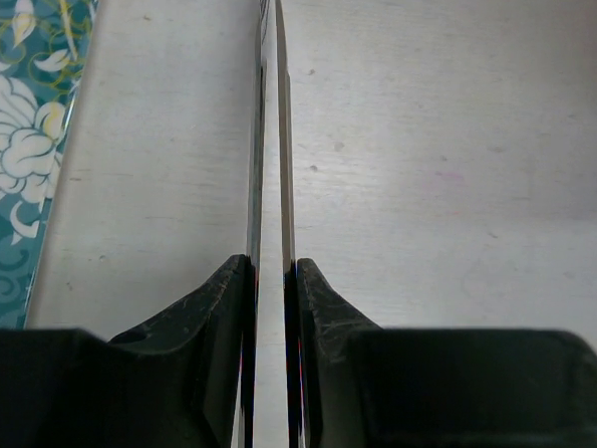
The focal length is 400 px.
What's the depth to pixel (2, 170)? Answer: about 19.2 centimeters
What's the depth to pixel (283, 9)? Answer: about 22.5 centimeters
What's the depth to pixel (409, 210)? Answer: about 23.7 centimeters
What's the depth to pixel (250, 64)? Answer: about 22.1 centimeters
